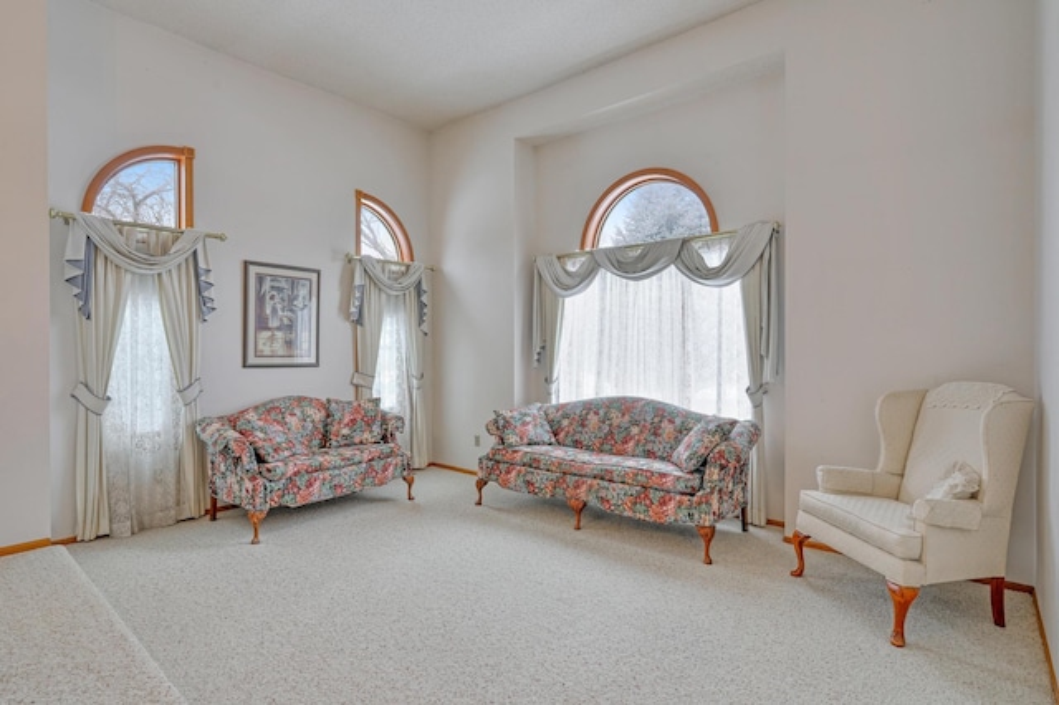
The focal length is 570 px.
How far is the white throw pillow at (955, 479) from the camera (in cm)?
271.5
